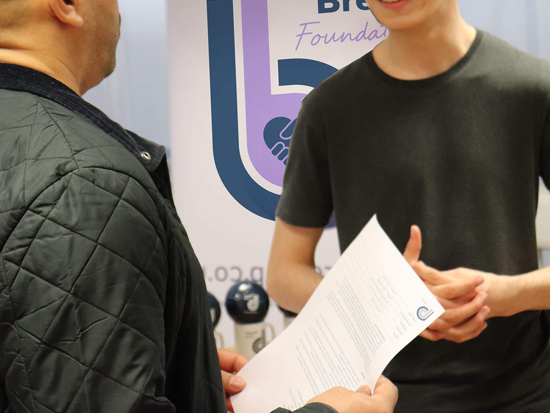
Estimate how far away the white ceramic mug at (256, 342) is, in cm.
226.6
